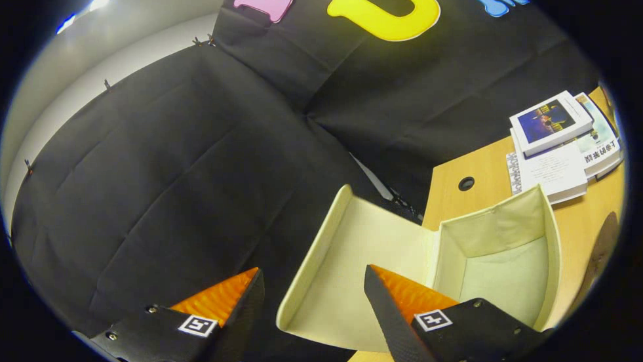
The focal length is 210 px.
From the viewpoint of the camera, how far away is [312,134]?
92.1cm

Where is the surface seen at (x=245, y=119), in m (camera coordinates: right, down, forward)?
(-0.312, -0.297, 0.819)

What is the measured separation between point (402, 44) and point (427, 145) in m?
0.440

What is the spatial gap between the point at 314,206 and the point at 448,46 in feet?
2.673

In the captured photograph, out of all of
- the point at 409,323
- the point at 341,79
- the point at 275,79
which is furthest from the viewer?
the point at 275,79

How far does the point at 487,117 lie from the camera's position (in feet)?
1.712

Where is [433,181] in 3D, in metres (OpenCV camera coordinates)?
(0.409, 0.002, 0.712)

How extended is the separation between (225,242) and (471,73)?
1.026 metres

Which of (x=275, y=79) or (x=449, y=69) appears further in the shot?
(x=275, y=79)

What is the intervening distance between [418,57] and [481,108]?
276 millimetres

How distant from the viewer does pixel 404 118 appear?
726mm

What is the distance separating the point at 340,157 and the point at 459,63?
0.663m

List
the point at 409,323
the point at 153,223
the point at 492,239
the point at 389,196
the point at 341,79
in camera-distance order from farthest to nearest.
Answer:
the point at 389,196
the point at 341,79
the point at 153,223
the point at 492,239
the point at 409,323

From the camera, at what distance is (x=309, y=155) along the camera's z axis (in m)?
0.890

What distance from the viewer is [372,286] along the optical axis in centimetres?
12.6

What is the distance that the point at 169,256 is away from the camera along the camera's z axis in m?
0.550

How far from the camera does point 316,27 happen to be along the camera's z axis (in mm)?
595

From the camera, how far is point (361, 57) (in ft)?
2.053

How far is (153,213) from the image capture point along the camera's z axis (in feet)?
1.865

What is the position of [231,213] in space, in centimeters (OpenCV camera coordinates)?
(-31.3, 12.9, 69.8)

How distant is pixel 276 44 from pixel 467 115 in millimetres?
809

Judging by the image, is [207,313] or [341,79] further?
[341,79]

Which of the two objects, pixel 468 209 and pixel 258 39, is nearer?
pixel 468 209
